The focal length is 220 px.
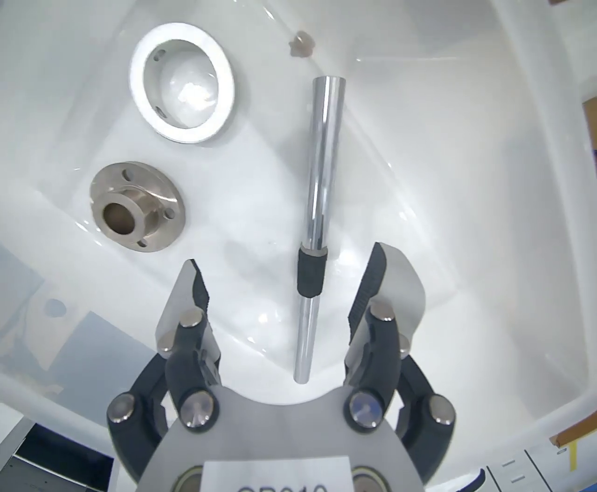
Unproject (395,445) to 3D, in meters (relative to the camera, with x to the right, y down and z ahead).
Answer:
(0.025, 0.049, 0.053)

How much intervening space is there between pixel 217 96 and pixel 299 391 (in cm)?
26.4

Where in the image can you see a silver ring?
(181,92)

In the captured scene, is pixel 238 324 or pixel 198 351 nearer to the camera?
pixel 198 351

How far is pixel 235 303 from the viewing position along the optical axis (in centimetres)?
18.1

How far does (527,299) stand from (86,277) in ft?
1.193

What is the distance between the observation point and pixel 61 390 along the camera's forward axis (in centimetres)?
23.3

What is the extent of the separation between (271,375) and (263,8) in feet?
0.897

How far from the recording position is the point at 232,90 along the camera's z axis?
0.348 feet

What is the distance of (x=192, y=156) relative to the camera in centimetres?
12.9

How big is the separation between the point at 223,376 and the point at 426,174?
0.248m

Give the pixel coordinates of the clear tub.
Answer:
(536, 139)

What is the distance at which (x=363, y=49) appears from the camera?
0.347 feet

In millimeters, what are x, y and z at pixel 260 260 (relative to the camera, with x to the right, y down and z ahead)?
(-25, 11, 163)

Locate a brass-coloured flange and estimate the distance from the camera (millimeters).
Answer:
(136, 205), 122 millimeters

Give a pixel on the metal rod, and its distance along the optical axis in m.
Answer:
[322,173], 0.124 m

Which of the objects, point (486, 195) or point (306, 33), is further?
point (486, 195)

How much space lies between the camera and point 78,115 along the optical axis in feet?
0.381

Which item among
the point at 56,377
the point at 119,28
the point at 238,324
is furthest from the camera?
the point at 56,377

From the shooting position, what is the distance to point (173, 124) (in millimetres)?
117

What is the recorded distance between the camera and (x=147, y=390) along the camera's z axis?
7.4cm
